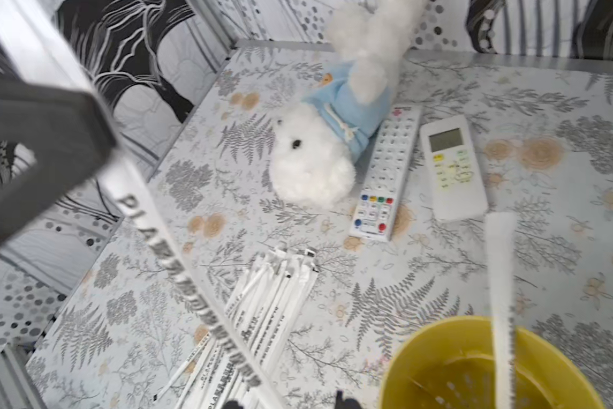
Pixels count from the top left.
(1) Teleop here, how wide is the long remote at (396, 134) so I can set the jaws? Tell me briefly.
Solution: Looks like 4.8 cm.
(2) Estimate, in the real 3D scene, the distance from the yellow cup at (449, 339) to the long remote at (396, 134). Answer in a sentence.
Solution: It's about 27.7 cm.
(3) Please identify which of the long remote at (396, 134) and the yellow cup at (449, 339) is nearest the camera. Tell me briefly.
Solution: the yellow cup
(4) Along whichever side is longest, how long is the long remote at (396, 134)? Answer in a sentence.
Solution: I'd guess 17.7 cm.
